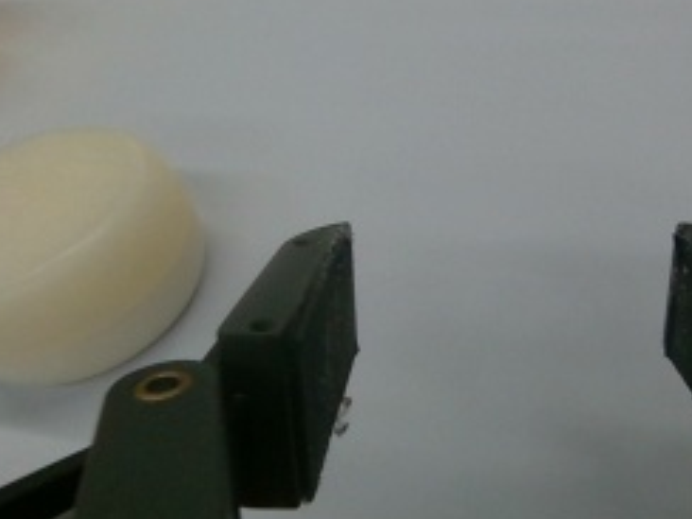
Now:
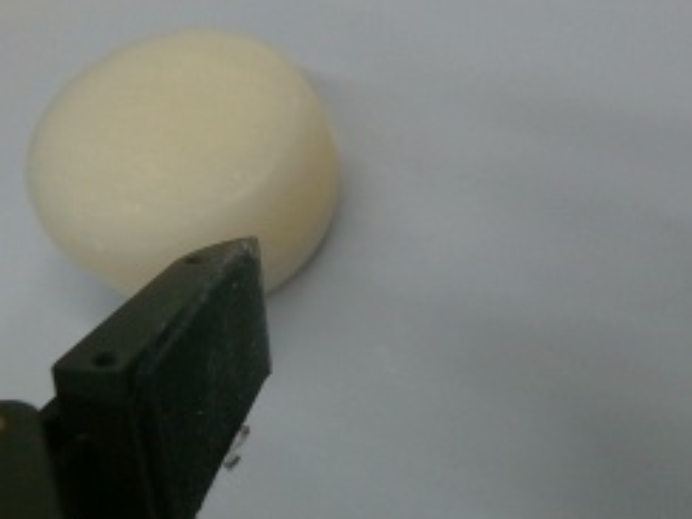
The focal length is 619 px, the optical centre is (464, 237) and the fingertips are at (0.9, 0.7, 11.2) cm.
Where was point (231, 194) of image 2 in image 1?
[68, 248]
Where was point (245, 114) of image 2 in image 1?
[91, 183]
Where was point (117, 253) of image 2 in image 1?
out of view
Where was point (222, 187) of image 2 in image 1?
[61, 243]
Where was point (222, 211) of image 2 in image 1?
[59, 263]
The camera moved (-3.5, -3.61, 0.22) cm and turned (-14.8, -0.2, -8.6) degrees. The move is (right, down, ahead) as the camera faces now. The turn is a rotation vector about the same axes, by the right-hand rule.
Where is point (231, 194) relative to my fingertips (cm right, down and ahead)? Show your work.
In image 1: (68, 248)
Lens distortion: small
With the camera's turn undone = (68, 248) rotated by (14.8, 0.2, 8.6) degrees = (70, 23)
Shift in y = 23 - 194 = -171 px
Pixels from centre = 23 - 237 = -214 px
Depth = (focal length · move down - pixels from centre · move ahead) / shift = (619 · (-3.61) - (-214) · 0.22) / (-171) = (-2234.59 - (-47.08)) / (-171) = -2187.51 / (-171) = 12.8 cm
Right of the camera = (x - centre x) · depth / focal length = (231 - 464) · 12.8 / 619 = -4.8 cm
Down from the camera = (y - centre y) · depth / focal length = (194 - 237) · 12.8 / 619 = -0.9 cm
Offset = (right, down, depth) - fingertips = (-4.8, -0.9, 12.8) - (0.9, 0.7, 11.2) = (-5.7, -1.6, 1.6) cm
Is that point where the fingertips would close? no
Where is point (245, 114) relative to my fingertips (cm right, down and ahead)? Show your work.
In image 1: (91, 183)
Lens distortion: small
With the camera's turn undone = (91, 183) rotated by (14.8, 0.2, 8.6) degrees = (93, -46)
Shift in y = -46 - 114 = -160 px
Pixels from centre = -46 - 237 = -283 px
Depth = (focal length · move down - pixels from centre · move ahead) / shift = (619 · (-3.61) - (-283) · 0.22) / (-160) = (-2234.59 - (-62.26)) / (-160) = -2172.33 / (-160) = 13.6 cm
Right of the camera = (x - centre x) · depth / focal length = (245 - 464) · 13.6 / 619 = -4.8 cm
Down from the camera = (y - centre y) · depth / focal length = (114 - 237) · 13.6 / 619 = -2.7 cm
Offset = (right, down, depth) - fingertips = (-4.8, -2.7, 13.6) - (0.9, 0.7, 11.2) = (-5.7, -3.4, 2.4) cm
Is that point where the fingertips would close? no
